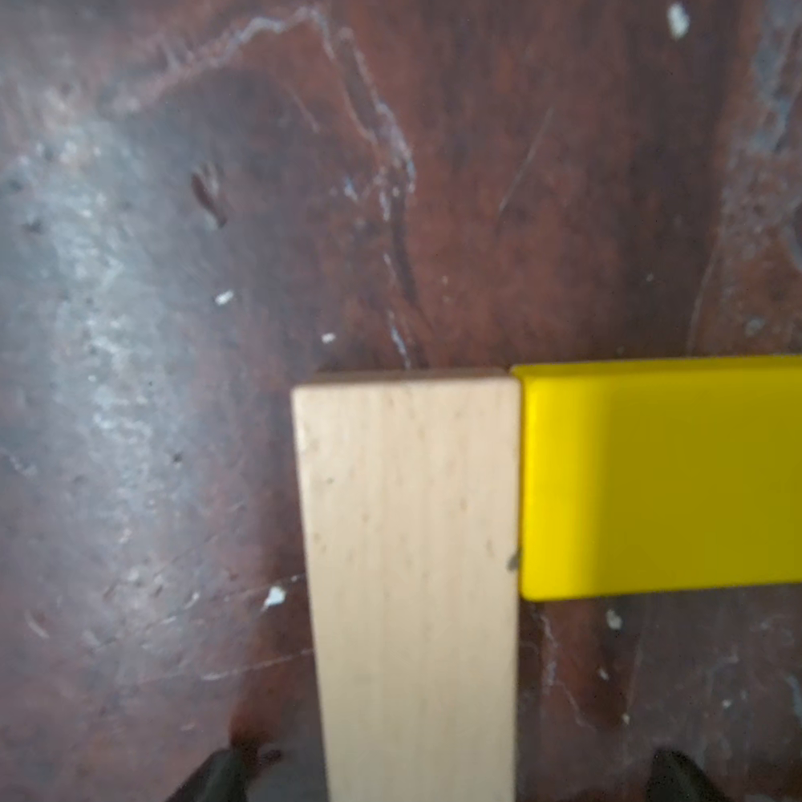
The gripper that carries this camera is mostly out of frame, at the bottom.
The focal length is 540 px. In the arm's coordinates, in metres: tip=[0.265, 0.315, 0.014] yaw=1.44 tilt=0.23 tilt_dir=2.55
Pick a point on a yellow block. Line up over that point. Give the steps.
Yellow block: at (709, 472)
Going straight down, the gripper lands at: (449, 770)
Offset right in the picture ≈ 0.034 m
Offset up in the picture ≈ 0.054 m
Picture right, in the arm's axes = (cos(yaw), sin(yaw)) = (cos(1.44), sin(1.44)) = (0.130, 0.991)
Picture up, in the arm's axes = (-sin(yaw), cos(yaw)) = (-0.991, 0.130)
Move = offset right * picture right + offset up * picture up = 0.034 * (0.130, 0.991) + 0.054 * (-0.991, 0.130) = (-0.049, 0.041) m
Goal = tip + move = (0.265, 0.315) + (-0.049, 0.041) = (0.216, 0.356) m
Distance to move = sqrt((-0.049)^2 + 0.041^2) = 0.064 m
Already lined up (within 0.02 m)? 0.064 >= 0.02, so no
